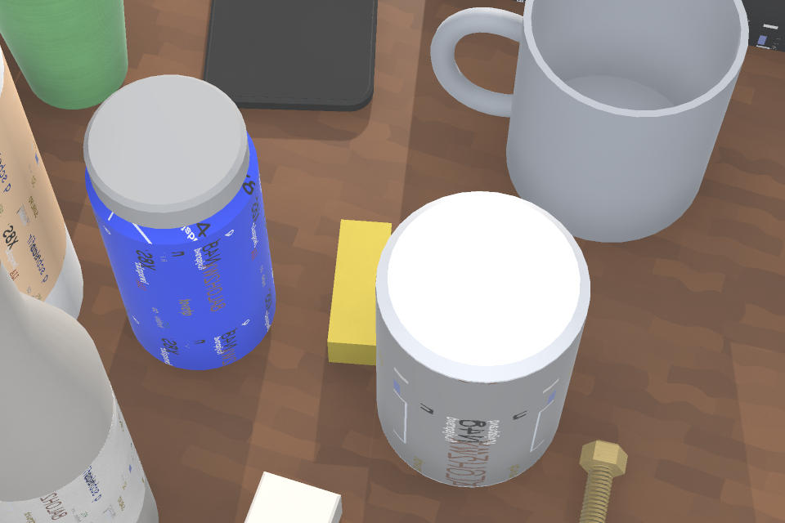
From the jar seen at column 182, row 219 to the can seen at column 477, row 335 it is 10.7cm.
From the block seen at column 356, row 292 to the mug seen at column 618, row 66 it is 16.4cm.
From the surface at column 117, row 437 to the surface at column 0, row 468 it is 5.3cm.
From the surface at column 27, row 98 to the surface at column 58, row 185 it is 4.9cm.
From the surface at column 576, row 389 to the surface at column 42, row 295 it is 21.6cm.
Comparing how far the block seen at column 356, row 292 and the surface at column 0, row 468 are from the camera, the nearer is the surface at column 0, row 468.
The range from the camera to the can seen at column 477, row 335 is 52.3cm.
